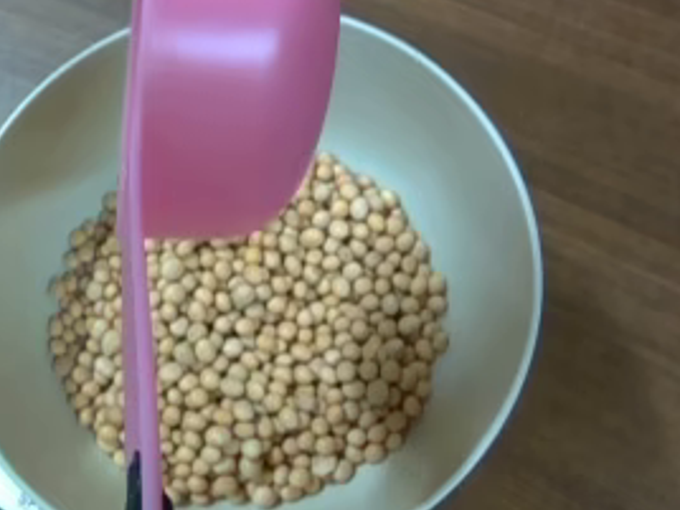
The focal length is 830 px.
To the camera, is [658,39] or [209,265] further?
[658,39]

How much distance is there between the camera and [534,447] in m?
0.32

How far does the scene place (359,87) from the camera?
0.27 metres

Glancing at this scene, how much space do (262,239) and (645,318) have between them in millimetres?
149

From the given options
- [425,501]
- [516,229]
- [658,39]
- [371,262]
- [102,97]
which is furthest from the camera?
[658,39]

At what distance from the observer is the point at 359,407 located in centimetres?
26.8

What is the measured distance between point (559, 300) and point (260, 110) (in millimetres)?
239

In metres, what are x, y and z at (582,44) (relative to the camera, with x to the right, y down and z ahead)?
(0.096, -0.086, 0.368)

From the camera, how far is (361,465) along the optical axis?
0.884ft

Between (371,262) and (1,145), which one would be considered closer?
(1,145)

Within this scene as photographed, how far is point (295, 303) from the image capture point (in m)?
0.28

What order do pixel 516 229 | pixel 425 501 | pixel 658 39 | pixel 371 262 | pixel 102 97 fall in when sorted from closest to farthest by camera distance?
pixel 425 501 → pixel 516 229 → pixel 102 97 → pixel 371 262 → pixel 658 39

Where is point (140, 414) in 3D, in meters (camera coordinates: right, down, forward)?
(-0.024, 0.019, 0.097)

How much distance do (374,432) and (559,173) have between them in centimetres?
14.3

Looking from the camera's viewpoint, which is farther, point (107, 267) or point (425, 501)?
point (107, 267)

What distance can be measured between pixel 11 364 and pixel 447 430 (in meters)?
0.13

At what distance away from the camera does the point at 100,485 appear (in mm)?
243

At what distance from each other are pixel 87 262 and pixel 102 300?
0.02 meters

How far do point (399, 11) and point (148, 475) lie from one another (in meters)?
0.32

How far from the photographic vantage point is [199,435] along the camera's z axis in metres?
0.26

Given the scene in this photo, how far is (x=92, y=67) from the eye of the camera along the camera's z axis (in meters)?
0.25

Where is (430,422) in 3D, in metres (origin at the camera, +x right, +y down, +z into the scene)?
(0.026, 0.051, 0.261)

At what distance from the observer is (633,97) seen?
360 mm
